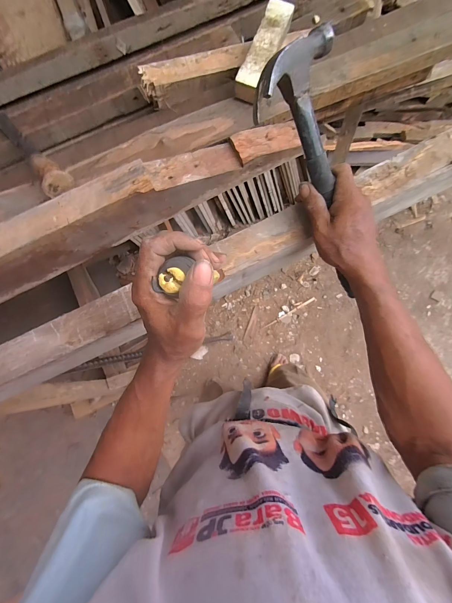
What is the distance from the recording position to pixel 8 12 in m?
0.580

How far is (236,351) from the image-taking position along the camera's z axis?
51.20 inches

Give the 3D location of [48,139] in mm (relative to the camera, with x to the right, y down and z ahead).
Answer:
(-345, -316, 504)

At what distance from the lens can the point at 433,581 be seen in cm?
17.5

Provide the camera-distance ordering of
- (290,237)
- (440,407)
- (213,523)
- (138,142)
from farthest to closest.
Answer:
(138,142), (290,237), (440,407), (213,523)

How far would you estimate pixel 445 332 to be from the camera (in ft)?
4.187

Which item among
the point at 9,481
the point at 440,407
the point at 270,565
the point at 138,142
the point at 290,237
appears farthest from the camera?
the point at 9,481

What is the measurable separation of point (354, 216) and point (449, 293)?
140.2 centimetres

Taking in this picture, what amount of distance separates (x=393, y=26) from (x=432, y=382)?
614 mm

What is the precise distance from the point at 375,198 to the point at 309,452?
0.364 metres

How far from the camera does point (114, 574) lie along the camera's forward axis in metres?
0.202

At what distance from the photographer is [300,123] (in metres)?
0.282

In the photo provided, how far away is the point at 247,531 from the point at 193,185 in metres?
0.466

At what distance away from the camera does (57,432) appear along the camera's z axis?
1222 mm

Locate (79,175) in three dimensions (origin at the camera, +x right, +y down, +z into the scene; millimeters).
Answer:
(-271, -234, 480)

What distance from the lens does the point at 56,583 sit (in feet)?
0.675

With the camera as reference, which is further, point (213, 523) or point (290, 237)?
point (290, 237)

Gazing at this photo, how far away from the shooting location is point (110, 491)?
0.283 metres

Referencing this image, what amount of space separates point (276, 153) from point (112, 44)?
36.1cm

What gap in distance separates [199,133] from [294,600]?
0.589 m

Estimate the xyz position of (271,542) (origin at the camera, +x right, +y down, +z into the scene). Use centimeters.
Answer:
(3.3, 17.5, 18.8)

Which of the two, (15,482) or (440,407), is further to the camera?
(15,482)
